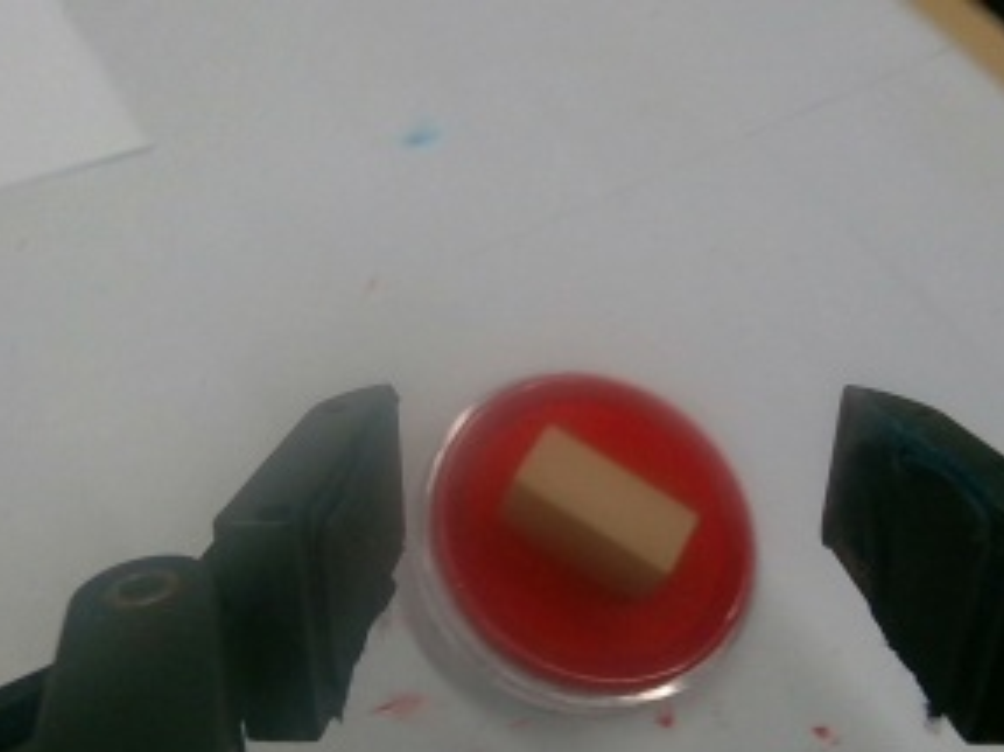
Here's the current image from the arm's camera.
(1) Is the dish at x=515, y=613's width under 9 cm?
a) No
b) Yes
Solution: b
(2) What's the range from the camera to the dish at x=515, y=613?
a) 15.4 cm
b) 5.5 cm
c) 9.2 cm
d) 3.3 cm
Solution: a
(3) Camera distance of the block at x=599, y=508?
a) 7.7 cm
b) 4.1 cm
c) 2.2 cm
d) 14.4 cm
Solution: d
